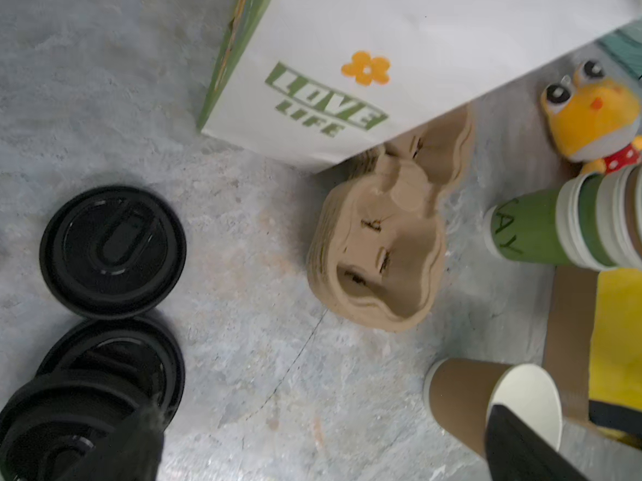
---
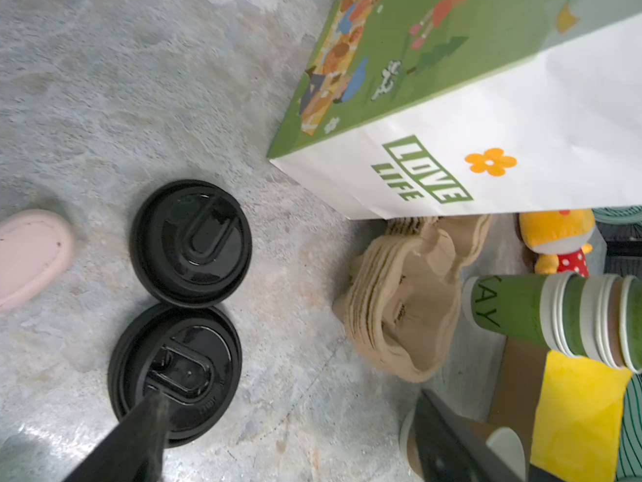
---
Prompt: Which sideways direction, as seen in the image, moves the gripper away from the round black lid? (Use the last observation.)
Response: right

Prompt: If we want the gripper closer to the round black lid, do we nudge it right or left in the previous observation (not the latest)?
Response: left

